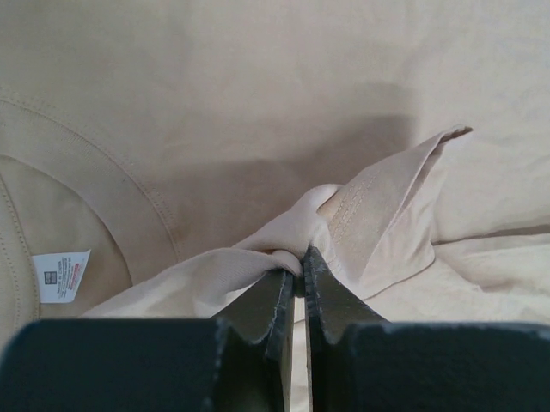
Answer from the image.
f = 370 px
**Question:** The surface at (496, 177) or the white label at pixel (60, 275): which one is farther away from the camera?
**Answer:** The surface at (496, 177) is farther.

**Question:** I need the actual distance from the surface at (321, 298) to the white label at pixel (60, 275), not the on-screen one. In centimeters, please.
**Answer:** 15.6 cm

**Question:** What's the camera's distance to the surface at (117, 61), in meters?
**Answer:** It's about 0.185 m away.

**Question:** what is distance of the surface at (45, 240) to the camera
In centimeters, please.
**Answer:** It's 18.8 cm away.

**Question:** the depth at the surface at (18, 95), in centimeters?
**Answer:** Close to 17.5 cm.

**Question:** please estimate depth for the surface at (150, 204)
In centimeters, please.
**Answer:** I'd estimate 19.9 cm.

